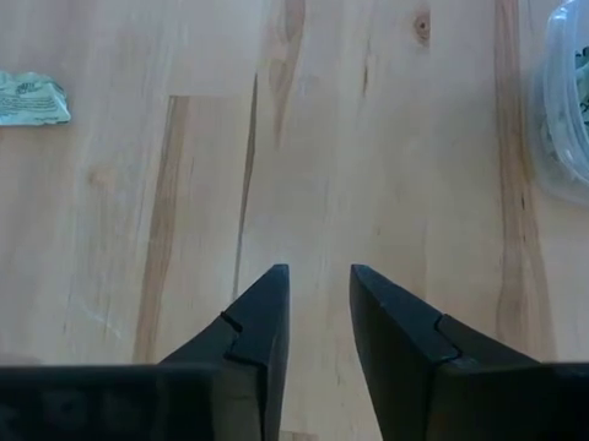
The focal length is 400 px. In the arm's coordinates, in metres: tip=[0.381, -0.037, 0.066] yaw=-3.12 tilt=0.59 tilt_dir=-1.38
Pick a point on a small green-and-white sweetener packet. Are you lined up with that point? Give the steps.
Small green-and-white sweetener packet: at (6, 99)
Where the gripper would land: (331, 295)
Gap right in the picture ≈ -0.166 m
Gap up in the picture ≈ 0.100 m
Picture right, in the arm's axes = (cos(yaw), sin(yaw)) = (cos(-3.12), sin(-3.12)) = (-1.000, -0.022)
Picture up, in the arm's axes = (-sin(yaw), cos(yaw)) = (0.022, -1.000)
Move = gap right × picture right + gap up × picture up = -0.166 × (-1.000, -0.022) + 0.100 × (0.022, -1.000) = (0.168, -0.096) m
Goal = tip + move = (0.381, -0.037) + (0.168, -0.096) = (0.549, -0.133) m
Length of the move = √(0.168² + (-0.096)²) = 0.193 m
Lined up (within 0.02 m)? 0.193 ≥ 0.02, so no
